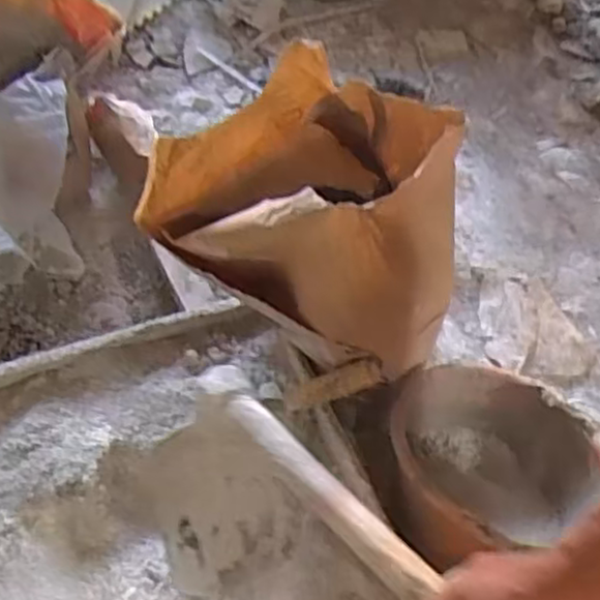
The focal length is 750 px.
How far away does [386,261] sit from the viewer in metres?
0.800

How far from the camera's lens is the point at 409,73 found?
1576mm

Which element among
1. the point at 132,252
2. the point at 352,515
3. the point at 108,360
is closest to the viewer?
the point at 352,515

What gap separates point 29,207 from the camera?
1.185 meters

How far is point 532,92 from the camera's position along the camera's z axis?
161.4cm

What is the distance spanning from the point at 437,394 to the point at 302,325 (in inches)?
9.19

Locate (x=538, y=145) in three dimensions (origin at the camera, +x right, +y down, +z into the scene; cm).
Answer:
(47.9, -30.9, 153.4)

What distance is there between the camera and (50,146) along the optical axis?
1145mm

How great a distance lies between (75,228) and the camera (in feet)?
3.993

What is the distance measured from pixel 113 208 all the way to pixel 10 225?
16.8 centimetres

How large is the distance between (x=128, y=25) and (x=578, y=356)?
106.5 cm

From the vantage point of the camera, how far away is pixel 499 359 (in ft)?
4.014

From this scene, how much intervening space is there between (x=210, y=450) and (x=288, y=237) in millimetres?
237

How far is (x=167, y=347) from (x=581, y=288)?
0.744m

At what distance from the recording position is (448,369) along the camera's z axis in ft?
3.275

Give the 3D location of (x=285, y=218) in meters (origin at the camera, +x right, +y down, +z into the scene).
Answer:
(-0.015, -0.082, 0.768)

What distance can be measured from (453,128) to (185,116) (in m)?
0.789

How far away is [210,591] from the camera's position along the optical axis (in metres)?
0.805

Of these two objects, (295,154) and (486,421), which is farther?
(486,421)

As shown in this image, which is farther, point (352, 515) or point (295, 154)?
point (295, 154)

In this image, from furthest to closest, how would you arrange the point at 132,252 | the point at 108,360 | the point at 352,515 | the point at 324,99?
the point at 132,252
the point at 108,360
the point at 324,99
the point at 352,515

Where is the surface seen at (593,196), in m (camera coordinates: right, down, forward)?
(0.566, -0.199, 1.469)

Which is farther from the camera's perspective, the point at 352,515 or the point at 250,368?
the point at 250,368
